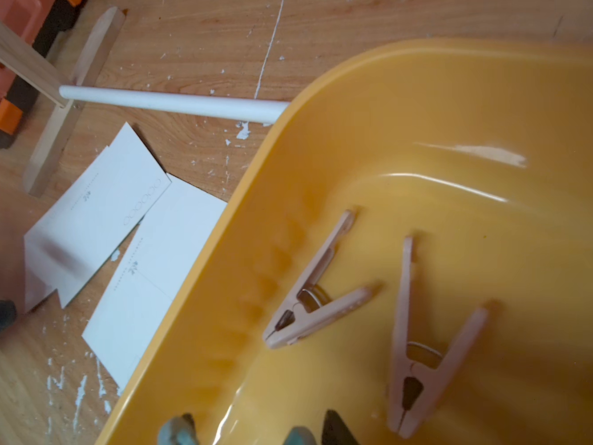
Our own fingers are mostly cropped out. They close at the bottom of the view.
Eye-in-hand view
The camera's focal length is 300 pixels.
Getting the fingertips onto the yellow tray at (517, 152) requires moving 0.100m to the right, 0.070m up and 0.061m forward.
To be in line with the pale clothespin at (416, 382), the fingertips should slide 0.065m to the right.
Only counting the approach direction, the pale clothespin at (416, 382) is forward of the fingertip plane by 0.029m.
